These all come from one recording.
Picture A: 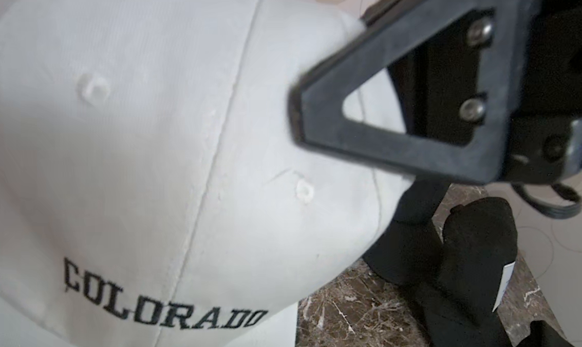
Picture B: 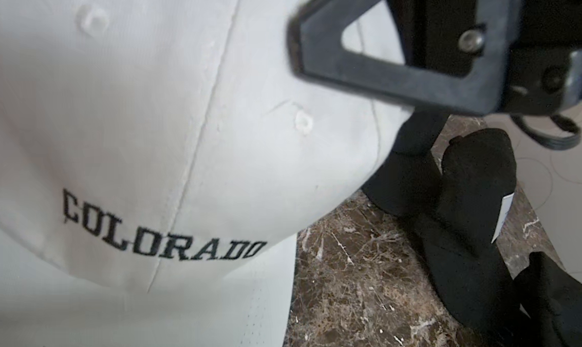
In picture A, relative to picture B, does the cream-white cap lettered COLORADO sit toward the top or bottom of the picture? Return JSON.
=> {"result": "bottom"}
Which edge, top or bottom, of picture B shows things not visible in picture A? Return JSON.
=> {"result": "bottom"}
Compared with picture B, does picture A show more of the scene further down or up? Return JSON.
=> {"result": "up"}
